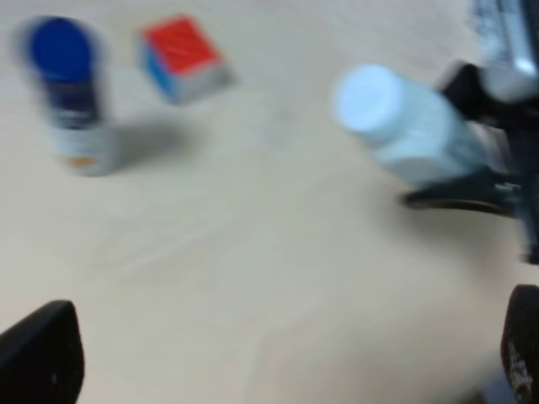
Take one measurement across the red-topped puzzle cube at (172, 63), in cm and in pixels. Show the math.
Real size: about 6.3 cm
Endpoints: (153, 77), (207, 40)
Size in pixels = sqrt((207 - 153)^2 + (77 - 40)^2) = 65 px
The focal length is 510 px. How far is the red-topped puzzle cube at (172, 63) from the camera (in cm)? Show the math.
Depth = focal length * real size / size in pixels = 510 * 6.3 / 65 = 49.4 cm
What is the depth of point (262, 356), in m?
0.442
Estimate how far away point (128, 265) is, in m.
0.456
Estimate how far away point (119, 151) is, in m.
0.477
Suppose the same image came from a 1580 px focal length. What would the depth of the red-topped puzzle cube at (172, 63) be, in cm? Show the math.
Depth = focal length * real size / size in pixels = 1580 * 6.3 / 65 = 153.1 cm
